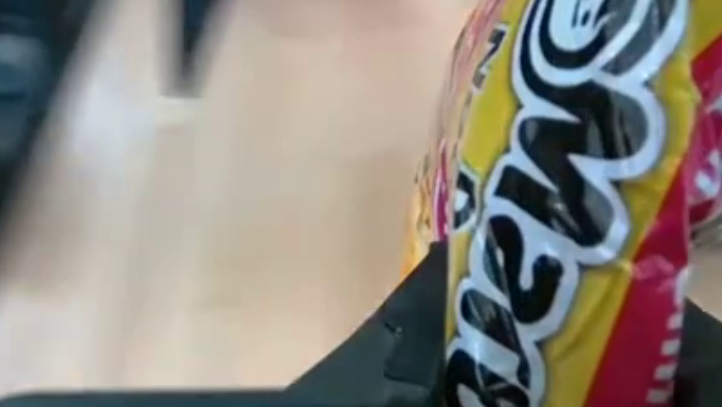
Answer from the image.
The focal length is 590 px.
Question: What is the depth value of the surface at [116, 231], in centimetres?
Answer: 33.1 centimetres.

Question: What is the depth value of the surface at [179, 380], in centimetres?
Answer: 27.0 centimetres.

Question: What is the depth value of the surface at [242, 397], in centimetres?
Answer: 3.7 centimetres.

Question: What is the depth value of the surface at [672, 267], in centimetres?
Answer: 5.2 centimetres.

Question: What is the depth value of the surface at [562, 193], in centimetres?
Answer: 5.8 centimetres.

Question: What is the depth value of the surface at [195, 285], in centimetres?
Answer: 29.9 centimetres.

